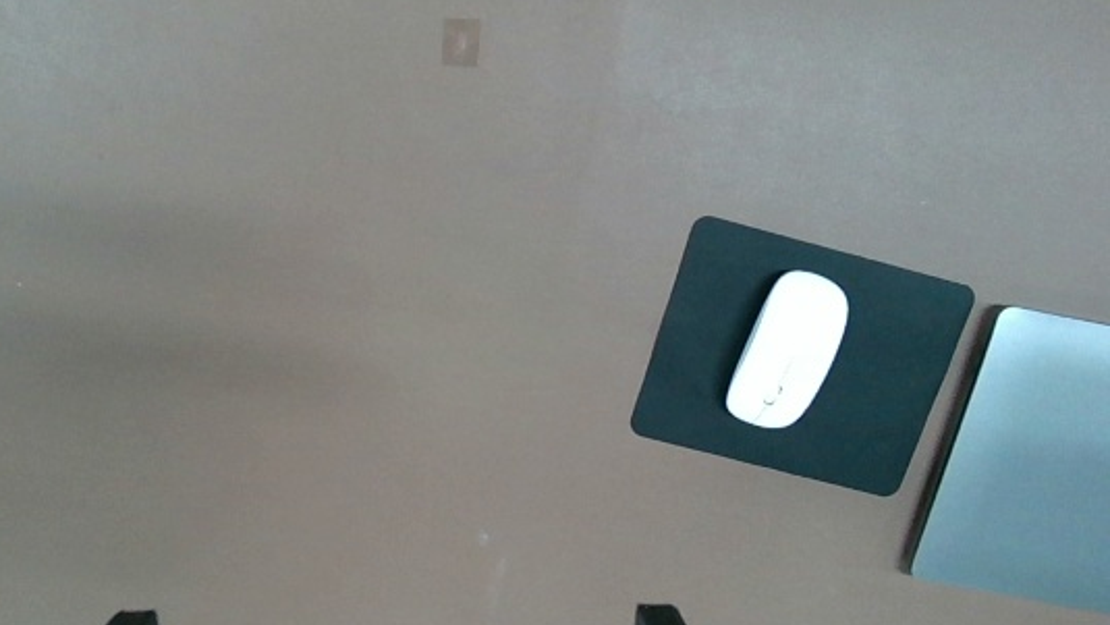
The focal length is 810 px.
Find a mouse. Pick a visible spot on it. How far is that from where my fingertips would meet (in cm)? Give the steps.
Where the fingertips would meet: at (402, 622), depth: about 16.4 cm
Mouse: at (789, 347), depth: about 54.0 cm
Forward = object depth - fingertip depth = 54.0 - 16.4 = 37.6 cm
Right of the fingertips: about 23.7 cm
Down from the fingertips: about -4.2 cm
Distance = sqrt(forward^2 + right^2 + down^2) = sqrt(37.6^2 + 23.7^2 + (-4.2)^2) = 44.6 cm
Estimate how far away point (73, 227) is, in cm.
55.1
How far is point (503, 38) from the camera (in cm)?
52.3
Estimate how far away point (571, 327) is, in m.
0.563
